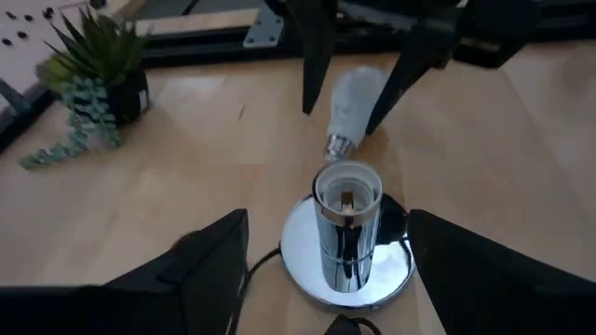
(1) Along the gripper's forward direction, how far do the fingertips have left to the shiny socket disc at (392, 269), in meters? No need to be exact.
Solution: roughly 0.07 meters
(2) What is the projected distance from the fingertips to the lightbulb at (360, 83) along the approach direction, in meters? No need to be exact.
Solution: roughly 0.16 meters
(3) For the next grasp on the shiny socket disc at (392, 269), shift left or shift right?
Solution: right
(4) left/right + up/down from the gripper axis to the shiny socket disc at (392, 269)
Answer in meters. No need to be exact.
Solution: right: 0.05 meters, down: 0.07 meters
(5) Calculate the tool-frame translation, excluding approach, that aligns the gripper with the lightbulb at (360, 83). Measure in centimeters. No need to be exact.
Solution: right: 4 centimeters, up: 4 centimeters
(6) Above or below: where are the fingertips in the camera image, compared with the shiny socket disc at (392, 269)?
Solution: above
